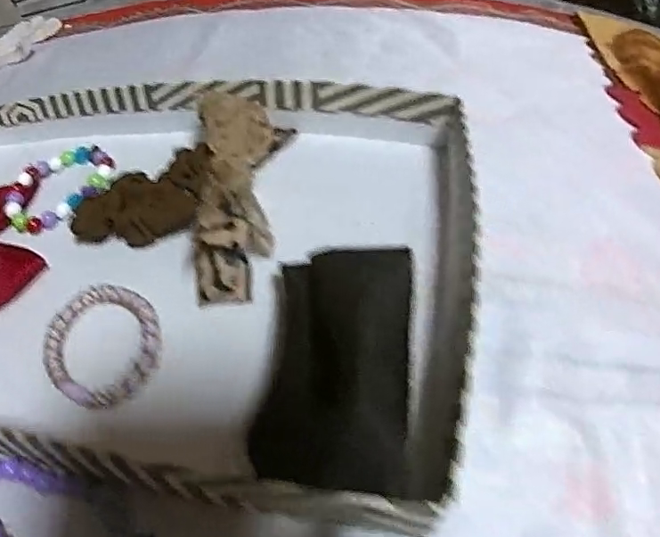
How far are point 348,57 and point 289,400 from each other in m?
0.318

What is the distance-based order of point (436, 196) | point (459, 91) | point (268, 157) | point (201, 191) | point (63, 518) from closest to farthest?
1. point (63, 518)
2. point (201, 191)
3. point (436, 196)
4. point (268, 157)
5. point (459, 91)

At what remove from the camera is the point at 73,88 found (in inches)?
16.00

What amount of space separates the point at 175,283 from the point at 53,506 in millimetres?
112

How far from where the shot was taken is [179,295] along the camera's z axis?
237 millimetres

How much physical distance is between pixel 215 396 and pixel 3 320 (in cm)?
12.3

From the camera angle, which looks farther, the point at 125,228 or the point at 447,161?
the point at 447,161

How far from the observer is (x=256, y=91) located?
0.304m

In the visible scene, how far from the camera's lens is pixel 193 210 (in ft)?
0.815

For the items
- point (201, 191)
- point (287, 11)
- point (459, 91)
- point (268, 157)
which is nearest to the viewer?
point (201, 191)

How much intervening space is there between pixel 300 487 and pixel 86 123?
0.955 ft

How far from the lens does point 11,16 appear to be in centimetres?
91.9

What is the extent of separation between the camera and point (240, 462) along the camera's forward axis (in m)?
0.183

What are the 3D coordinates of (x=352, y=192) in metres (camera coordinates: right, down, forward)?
(0.012, -0.040, 0.283)

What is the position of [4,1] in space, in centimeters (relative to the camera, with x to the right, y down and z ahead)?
(-62.6, -60.3, 89.1)

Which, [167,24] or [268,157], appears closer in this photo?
[268,157]

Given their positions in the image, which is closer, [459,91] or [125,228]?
[125,228]

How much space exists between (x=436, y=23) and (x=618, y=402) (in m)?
0.384

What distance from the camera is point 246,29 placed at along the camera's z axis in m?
0.457

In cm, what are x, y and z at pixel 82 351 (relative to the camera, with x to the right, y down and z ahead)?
(-10.7, 3.2, 21.8)

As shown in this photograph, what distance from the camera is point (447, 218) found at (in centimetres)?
26.4

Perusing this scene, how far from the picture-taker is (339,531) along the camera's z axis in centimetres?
16.5

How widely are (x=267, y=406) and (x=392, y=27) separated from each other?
1.295 ft
